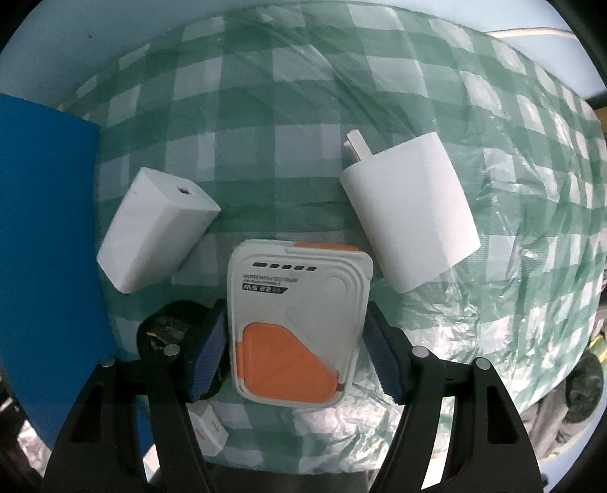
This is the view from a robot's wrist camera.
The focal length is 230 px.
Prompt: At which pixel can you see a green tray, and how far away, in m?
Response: This image doesn't seem to have a green tray in it.

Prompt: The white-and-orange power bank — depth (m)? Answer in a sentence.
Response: It's 0.093 metres away.

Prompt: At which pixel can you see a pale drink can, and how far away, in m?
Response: I'd need a view that shows the pale drink can, and this one doesn't.

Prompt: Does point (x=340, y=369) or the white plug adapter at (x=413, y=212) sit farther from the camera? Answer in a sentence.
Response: It would be point (x=340, y=369).

